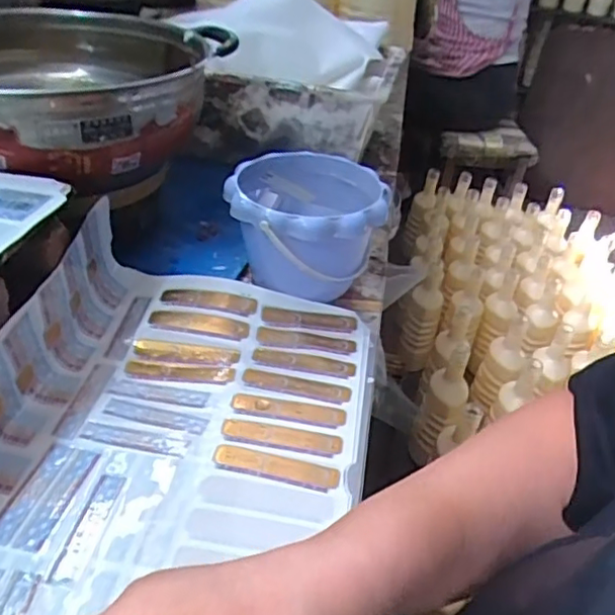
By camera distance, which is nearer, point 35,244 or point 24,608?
point 24,608

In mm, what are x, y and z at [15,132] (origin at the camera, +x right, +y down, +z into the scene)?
(-234, -141, 494)

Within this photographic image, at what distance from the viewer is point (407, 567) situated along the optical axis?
0.843 feet

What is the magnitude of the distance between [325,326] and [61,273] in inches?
9.39

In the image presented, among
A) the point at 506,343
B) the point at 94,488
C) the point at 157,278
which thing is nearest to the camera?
the point at 94,488

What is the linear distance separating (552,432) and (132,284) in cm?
41.8

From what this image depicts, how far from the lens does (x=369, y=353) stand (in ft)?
1.869

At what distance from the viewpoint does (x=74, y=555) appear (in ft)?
1.260

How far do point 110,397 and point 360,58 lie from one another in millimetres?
644

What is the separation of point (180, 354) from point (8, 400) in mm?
143

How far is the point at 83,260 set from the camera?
0.536m

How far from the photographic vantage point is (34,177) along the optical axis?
507 millimetres

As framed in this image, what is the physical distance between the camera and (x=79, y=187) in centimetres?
55.0

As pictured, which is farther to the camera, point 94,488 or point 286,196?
point 286,196

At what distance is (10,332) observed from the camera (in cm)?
44.1

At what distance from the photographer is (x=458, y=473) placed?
31.4cm

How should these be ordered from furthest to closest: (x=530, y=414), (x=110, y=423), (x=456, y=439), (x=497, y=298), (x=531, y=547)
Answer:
(x=497, y=298) → (x=456, y=439) → (x=110, y=423) → (x=530, y=414) → (x=531, y=547)

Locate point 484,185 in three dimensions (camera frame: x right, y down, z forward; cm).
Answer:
(47.5, -32.8, 165.5)

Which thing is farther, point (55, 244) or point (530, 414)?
point (55, 244)

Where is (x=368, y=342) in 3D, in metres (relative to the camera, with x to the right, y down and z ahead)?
(0.057, 0.033, 0.577)

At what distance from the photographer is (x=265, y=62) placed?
2.956 ft

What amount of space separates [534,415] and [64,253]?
369 mm

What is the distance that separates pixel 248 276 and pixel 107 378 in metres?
0.201
